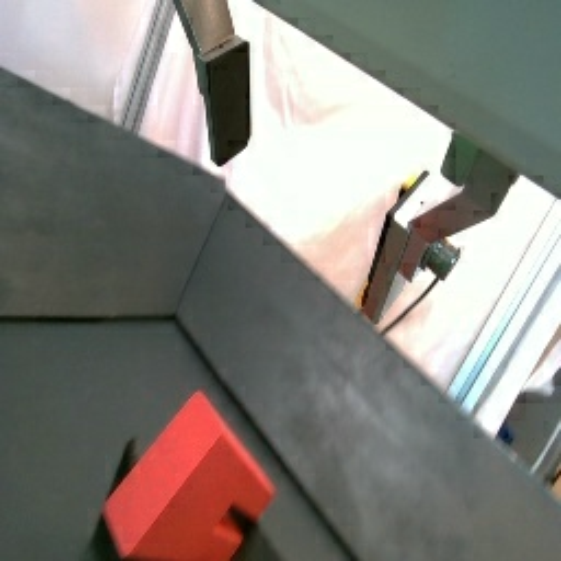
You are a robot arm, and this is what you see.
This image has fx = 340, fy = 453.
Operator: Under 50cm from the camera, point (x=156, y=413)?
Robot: yes
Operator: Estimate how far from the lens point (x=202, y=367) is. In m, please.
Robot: It's 0.494m away.
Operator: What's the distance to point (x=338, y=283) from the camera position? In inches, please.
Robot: Around 25.0in.
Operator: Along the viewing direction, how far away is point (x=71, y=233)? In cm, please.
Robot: It's 41.3cm away.
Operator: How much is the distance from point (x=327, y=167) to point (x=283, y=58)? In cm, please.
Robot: Approximately 23.1cm.
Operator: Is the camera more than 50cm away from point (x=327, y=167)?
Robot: yes
